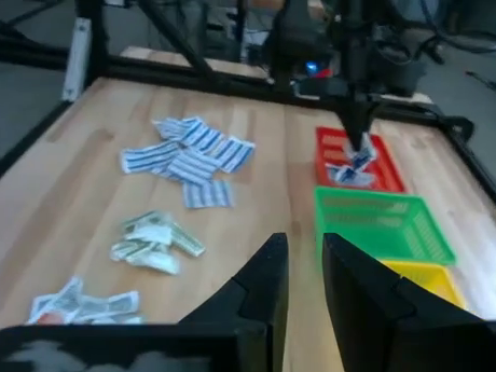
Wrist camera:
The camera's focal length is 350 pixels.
How far off are the gripper fingertips from the yellow bin located at [428, 275]?
[A] 31.1 cm
[B] 17.8 cm
[A] 31.1 cm
